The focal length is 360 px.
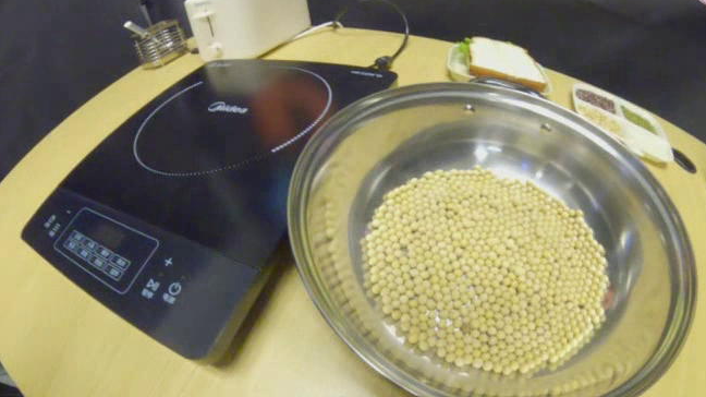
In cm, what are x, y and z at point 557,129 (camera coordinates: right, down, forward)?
(17.6, -7.9, 26.8)

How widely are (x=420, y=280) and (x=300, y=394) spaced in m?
0.115

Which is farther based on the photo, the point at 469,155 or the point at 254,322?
the point at 469,155

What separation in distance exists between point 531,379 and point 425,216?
0.494 feet

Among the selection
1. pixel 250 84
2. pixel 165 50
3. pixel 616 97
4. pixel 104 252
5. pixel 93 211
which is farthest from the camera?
pixel 165 50

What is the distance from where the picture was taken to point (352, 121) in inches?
9.97

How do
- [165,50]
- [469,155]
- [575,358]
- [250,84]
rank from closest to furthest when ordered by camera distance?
[575,358] → [469,155] → [250,84] → [165,50]

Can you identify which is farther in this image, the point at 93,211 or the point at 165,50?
the point at 165,50

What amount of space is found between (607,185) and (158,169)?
14.69 inches

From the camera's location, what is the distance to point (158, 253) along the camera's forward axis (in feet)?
0.643

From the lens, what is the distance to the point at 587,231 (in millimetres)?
247

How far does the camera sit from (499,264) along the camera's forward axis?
232 millimetres

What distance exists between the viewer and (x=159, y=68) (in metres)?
0.566

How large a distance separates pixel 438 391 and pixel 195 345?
0.125m

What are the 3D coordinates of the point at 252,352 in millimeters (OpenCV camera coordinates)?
(-67, 111, 200)

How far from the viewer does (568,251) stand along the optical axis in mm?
238

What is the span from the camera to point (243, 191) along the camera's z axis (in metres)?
0.236

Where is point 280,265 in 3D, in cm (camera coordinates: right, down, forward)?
(-5.2, 5.3, 24.3)

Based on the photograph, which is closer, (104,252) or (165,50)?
(104,252)

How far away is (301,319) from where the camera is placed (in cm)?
21.7

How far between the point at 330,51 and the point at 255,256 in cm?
49.1

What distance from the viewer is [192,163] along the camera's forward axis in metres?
0.259

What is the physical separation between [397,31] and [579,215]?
1.885ft
